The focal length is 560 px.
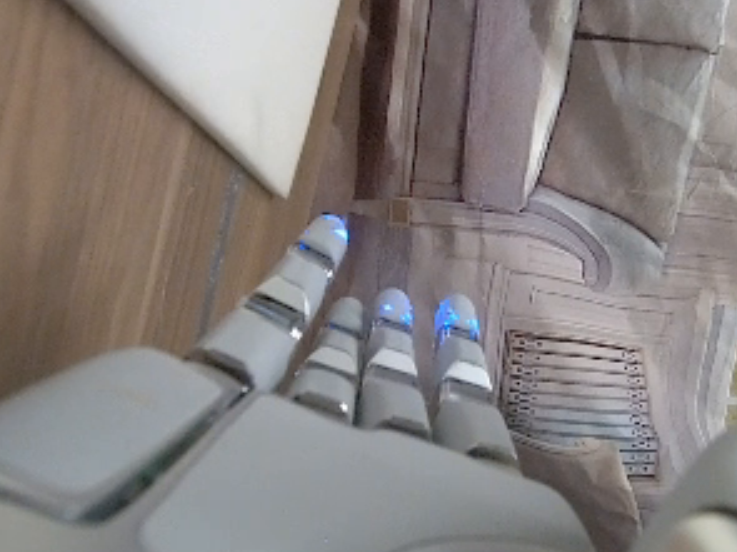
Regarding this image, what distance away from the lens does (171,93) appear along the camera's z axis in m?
0.26

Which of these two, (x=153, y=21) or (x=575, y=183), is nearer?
(x=153, y=21)

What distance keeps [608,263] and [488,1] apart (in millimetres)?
289

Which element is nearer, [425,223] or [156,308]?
[156,308]

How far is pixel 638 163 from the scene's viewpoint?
1.881 feet

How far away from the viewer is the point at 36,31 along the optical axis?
7.17 inches

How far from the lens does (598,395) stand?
0.55m

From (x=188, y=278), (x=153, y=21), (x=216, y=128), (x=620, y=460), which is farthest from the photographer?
(x=620, y=460)

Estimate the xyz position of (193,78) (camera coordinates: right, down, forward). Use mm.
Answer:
(-73, -79, 263)

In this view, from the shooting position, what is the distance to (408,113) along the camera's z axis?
57.8 centimetres

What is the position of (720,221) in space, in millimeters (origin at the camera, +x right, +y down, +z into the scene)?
(383, -56, 555)

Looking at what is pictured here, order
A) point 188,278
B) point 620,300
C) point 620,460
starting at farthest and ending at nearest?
point 620,300 → point 620,460 → point 188,278

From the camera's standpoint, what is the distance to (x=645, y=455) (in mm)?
552

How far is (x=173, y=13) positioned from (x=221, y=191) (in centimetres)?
12.1

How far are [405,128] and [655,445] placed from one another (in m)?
0.41

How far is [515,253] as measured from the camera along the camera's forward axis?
0.56 metres

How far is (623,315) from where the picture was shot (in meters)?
0.60

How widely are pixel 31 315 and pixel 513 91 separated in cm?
49.2

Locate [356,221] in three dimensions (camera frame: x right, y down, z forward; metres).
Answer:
(-0.008, -0.052, 0.594)

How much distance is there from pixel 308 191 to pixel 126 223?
0.929 feet

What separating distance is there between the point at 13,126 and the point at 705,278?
24.70 inches

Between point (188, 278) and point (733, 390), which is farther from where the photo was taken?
point (733, 390)

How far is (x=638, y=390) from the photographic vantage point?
57.3 cm
